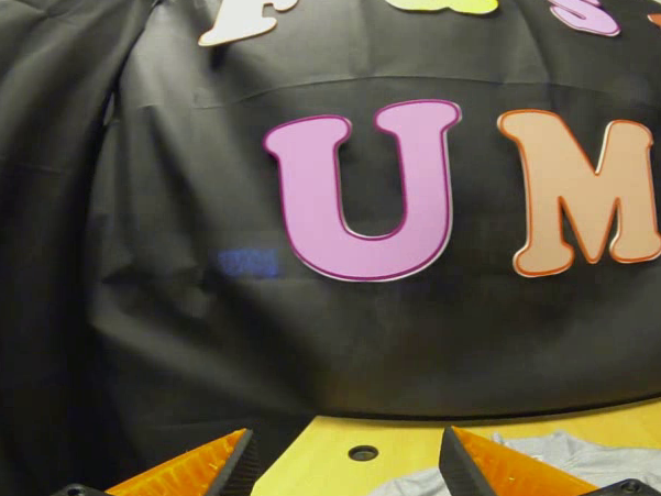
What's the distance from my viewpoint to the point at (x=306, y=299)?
588 millimetres or so.
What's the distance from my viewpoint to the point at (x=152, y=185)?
596 millimetres or so.
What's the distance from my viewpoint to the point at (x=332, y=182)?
559 millimetres or so.
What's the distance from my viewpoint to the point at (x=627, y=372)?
427 millimetres or so.
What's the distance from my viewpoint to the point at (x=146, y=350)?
573 millimetres or so.
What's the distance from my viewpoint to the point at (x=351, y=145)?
551 millimetres or so.
